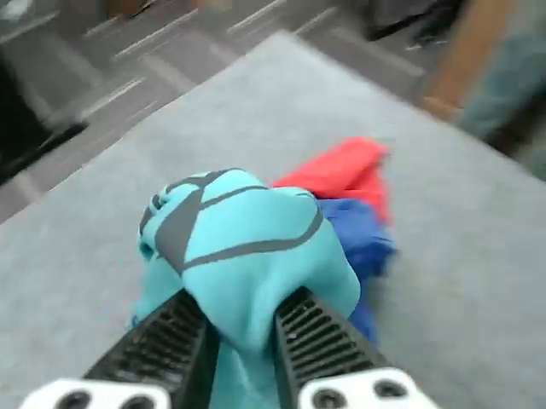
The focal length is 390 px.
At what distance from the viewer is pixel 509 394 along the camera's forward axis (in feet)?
1.132

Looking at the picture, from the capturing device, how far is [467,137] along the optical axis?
50.3 centimetres

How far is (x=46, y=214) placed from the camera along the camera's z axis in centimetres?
45.9

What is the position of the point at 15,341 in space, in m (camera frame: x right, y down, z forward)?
(-0.244, 0.137, 0.381)

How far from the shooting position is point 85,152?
146.7 cm

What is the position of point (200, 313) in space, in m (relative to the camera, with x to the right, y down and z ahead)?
(-0.017, 0.031, 0.108)

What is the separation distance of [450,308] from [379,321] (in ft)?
0.240

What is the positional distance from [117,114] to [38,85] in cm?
41.5

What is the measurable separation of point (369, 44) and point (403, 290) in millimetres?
1625

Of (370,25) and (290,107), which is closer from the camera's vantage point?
(290,107)

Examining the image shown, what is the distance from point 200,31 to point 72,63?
0.593m

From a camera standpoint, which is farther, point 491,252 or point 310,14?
point 310,14

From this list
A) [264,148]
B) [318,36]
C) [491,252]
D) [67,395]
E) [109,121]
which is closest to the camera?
[67,395]

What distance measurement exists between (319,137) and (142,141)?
0.772ft

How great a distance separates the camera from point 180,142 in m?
0.513

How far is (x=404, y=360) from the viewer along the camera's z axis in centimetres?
36.4

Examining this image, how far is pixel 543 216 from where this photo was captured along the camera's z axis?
1.446 feet

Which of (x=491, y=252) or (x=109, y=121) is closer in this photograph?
(x=491, y=252)

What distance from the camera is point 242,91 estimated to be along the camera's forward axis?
56.1 cm

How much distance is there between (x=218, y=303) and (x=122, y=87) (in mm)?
1730

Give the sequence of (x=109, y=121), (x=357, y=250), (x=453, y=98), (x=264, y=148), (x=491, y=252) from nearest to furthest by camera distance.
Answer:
(x=357, y=250), (x=491, y=252), (x=264, y=148), (x=453, y=98), (x=109, y=121)

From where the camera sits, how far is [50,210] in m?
0.462

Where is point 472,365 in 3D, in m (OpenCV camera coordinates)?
(0.193, 0.152, 0.359)
